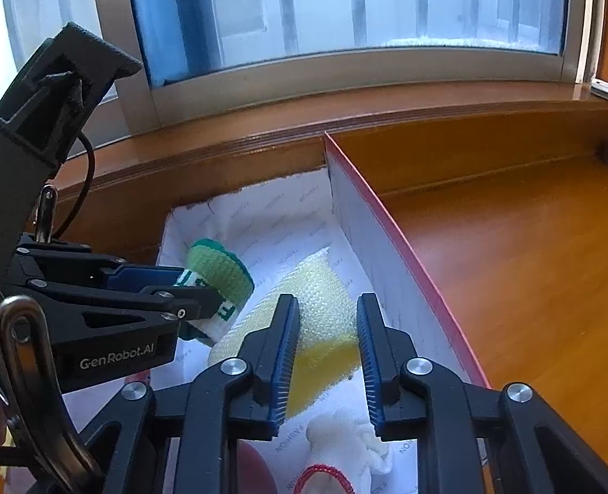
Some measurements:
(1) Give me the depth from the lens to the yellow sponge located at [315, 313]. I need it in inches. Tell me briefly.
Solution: 5 in.
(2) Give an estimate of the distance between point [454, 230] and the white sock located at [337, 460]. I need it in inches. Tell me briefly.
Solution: Around 10 in.
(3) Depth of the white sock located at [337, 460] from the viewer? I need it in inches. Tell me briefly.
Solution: Roughly 5 in.
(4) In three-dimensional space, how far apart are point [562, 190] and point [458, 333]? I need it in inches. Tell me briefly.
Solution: It's about 13 in.
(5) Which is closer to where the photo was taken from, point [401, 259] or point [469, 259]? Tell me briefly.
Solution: Point [401, 259] is closer.
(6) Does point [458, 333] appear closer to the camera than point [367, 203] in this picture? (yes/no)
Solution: yes
